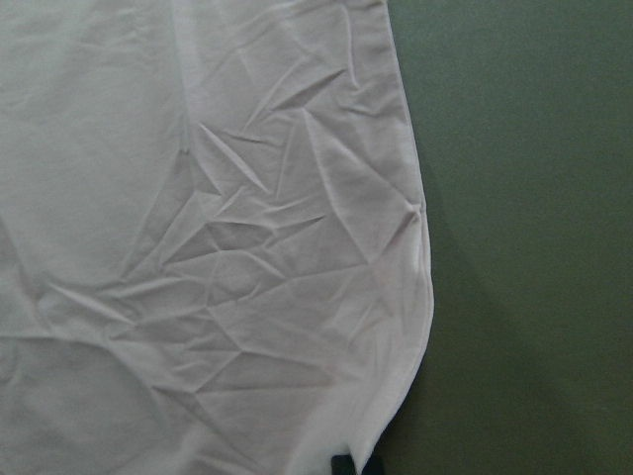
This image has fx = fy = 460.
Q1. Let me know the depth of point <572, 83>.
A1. 21.0 centimetres

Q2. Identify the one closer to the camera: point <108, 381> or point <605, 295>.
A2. point <605, 295>

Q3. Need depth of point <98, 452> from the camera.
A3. 22.8 centimetres

